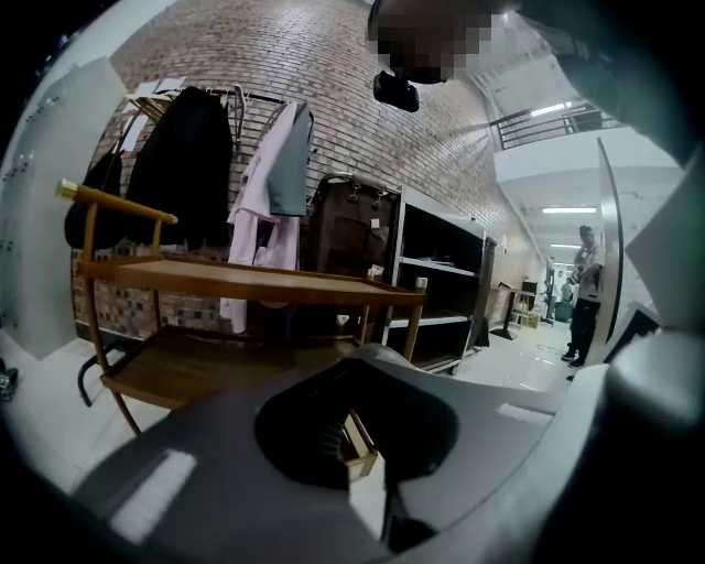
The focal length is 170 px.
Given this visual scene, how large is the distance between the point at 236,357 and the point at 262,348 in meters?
0.085

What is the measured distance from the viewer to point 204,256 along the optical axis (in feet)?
2.265

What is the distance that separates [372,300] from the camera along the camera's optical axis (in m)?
0.254

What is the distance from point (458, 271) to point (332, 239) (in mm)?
754

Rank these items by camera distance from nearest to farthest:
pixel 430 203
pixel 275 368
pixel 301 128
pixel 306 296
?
pixel 306 296 < pixel 275 368 < pixel 301 128 < pixel 430 203

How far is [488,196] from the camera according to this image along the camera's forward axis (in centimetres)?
188.1

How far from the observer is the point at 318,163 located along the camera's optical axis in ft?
2.912

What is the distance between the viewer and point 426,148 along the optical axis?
1.250 metres

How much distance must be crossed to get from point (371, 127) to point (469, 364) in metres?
2.142

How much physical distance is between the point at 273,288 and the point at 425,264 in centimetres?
72.5

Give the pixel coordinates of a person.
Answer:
[584,296]

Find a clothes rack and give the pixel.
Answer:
(219,144)

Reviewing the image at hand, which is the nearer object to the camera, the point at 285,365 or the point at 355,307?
the point at 285,365

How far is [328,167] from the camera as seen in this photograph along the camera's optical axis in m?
0.919

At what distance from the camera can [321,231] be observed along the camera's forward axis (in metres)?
0.604

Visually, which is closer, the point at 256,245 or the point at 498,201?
the point at 256,245

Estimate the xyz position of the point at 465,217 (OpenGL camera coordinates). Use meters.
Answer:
(0.643, 0.356, -0.811)

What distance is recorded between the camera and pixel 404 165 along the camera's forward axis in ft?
3.833

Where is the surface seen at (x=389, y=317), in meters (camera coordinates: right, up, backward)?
(0.154, -0.161, -0.680)
